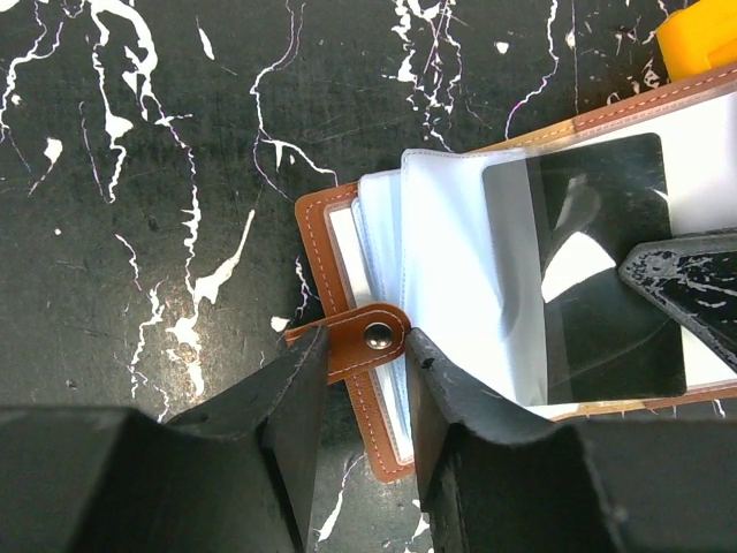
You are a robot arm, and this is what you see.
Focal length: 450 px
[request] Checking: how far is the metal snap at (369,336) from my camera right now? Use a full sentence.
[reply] The estimated depth of the metal snap at (369,336) from the camera is 14.5cm.
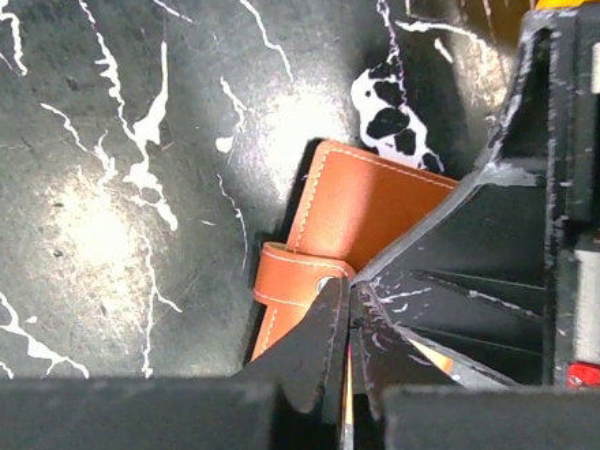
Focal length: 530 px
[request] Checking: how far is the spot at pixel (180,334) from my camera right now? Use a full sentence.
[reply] The estimated depth of the spot at pixel (180,334) from the camera is 20.8cm.
